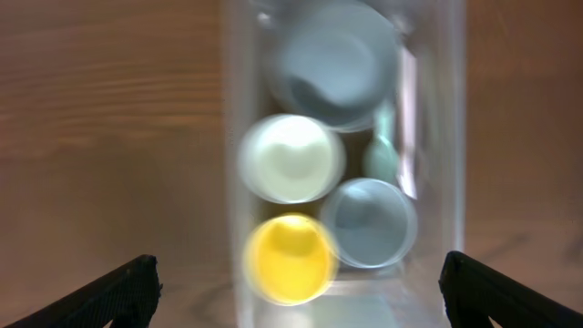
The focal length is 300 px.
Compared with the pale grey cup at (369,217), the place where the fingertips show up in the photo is lower.
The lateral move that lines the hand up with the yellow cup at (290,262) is 3 mm to the left.
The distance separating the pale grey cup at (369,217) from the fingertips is 183 mm.
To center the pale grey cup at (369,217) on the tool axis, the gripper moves 68 mm to the right and 86 mm down.
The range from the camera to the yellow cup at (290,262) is 258 mm.
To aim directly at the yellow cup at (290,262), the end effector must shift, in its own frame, down.
